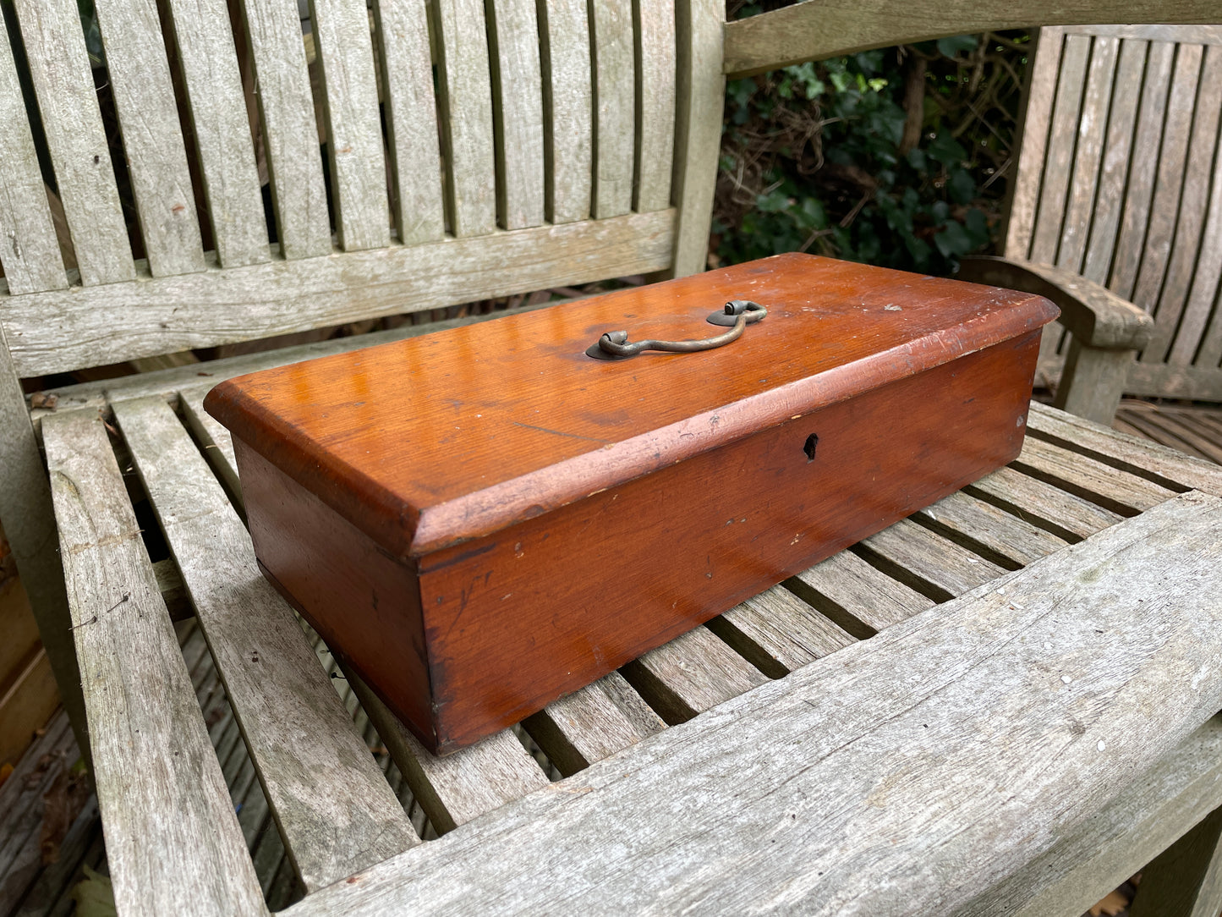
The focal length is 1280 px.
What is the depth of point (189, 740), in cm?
66.3
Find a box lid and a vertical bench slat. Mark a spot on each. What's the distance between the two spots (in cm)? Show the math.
Box lid: at (595, 414), depth: about 70.3 cm
Vertical bench slat: at (268, 667), depth: about 72.0 cm
Gap in the image plane: about 23.4 cm
Depth gap = 72.0 - 70.3 = 1.7 cm
Distance = sqrt(gap in the image plane^2 + depth gap^2) = sqrt(23.4^2 + 1.7^2) = 23.5 cm
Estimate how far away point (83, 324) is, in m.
1.028
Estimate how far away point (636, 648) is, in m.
0.739
